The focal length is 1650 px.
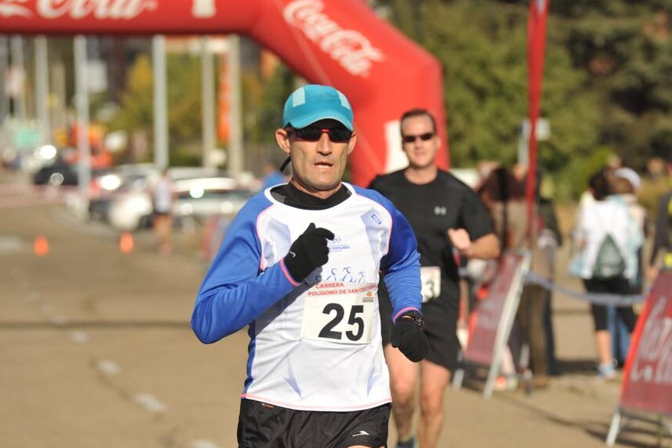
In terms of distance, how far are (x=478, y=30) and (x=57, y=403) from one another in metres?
32.4

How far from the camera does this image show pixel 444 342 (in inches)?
338

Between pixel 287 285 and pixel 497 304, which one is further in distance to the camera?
pixel 497 304

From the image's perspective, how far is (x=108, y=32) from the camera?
682 inches

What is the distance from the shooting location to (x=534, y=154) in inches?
560

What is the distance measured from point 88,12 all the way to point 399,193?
353 inches

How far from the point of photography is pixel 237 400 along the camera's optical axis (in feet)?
42.7

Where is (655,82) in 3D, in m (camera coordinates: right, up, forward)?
(9.95, 4.41, 51.31)

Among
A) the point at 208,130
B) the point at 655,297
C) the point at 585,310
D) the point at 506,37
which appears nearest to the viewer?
the point at 655,297

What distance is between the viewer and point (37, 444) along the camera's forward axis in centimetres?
1110

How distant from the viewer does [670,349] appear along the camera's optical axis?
35.0 ft

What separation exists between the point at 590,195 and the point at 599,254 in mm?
680

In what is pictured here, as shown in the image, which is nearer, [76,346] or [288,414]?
[288,414]

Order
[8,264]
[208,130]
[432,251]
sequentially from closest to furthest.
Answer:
[432,251] → [8,264] → [208,130]

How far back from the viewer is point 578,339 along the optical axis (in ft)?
58.9

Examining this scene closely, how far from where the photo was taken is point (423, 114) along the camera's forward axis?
866cm

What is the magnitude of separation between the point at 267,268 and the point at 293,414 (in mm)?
459

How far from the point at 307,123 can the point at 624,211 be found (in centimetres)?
1015

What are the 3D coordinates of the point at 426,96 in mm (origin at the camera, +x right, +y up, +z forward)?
(930, 1305, 16913)

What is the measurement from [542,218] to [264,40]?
152 inches

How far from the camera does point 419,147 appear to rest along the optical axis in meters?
8.58

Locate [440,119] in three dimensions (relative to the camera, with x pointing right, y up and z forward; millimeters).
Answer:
(1012, 1012, 16047)

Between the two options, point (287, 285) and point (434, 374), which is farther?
point (434, 374)
